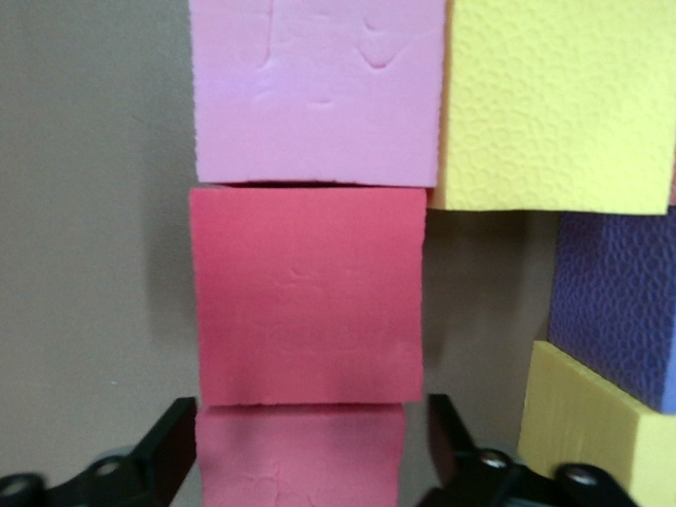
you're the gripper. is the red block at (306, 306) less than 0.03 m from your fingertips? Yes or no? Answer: no
